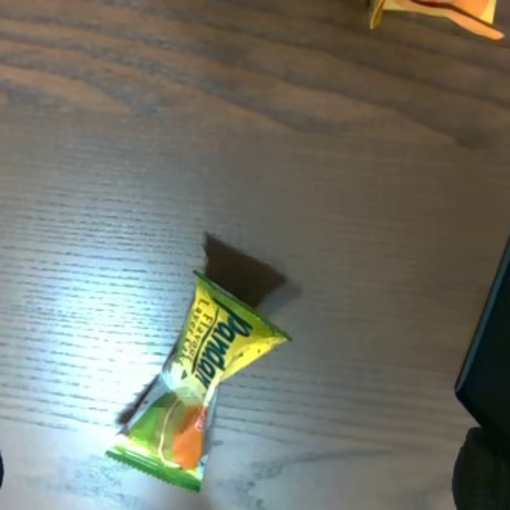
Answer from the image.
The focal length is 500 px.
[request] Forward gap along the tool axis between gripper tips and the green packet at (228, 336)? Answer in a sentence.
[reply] Along the gripper's pointing direction, the green packet at (228, 336) lies ahead of the fingertips by 12.9 cm.
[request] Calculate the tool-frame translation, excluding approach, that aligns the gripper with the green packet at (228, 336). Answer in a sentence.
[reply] The sideways and vertical offset from the gripper's axis to the green packet at (228, 336) is 0.3 cm right and 5.7 cm down.
